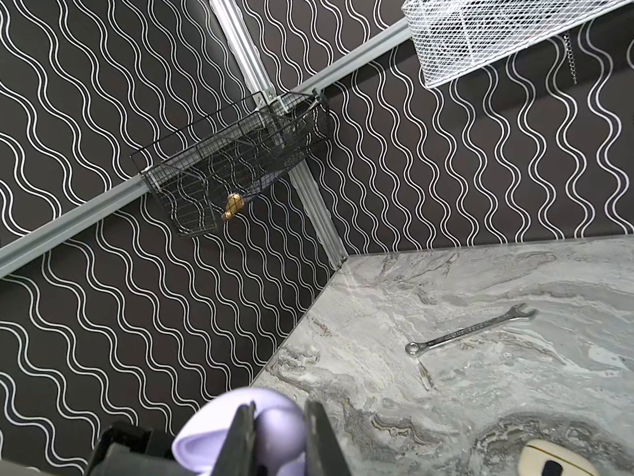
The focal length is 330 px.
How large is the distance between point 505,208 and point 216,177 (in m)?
0.553

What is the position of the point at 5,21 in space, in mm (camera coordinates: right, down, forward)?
(-432, -282, 399)

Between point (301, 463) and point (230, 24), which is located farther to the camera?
point (230, 24)

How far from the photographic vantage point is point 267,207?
750 mm

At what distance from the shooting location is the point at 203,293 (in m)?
0.603

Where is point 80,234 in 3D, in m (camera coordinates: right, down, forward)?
(-0.359, -0.005, 0.452)

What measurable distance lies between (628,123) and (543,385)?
367 millimetres

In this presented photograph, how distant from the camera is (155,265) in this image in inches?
21.17

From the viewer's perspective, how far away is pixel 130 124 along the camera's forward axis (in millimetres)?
522

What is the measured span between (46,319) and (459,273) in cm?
66.1

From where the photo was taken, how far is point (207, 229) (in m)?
0.618

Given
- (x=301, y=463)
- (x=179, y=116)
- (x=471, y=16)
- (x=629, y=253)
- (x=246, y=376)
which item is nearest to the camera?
(x=301, y=463)

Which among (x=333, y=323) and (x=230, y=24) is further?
(x=230, y=24)

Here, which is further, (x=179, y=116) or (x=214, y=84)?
(x=214, y=84)

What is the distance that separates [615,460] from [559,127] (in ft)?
1.379

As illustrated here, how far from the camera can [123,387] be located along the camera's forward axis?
48.4 centimetres

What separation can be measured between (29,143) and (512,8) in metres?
0.642

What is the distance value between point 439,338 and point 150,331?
1.516 ft

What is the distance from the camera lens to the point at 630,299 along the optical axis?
44.5 centimetres

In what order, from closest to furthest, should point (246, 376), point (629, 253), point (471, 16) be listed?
point (471, 16)
point (629, 253)
point (246, 376)

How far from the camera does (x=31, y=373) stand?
397mm

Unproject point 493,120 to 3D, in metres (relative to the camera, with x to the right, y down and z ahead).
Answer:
(0.290, -0.184, 0.583)

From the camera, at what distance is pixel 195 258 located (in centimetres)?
59.6
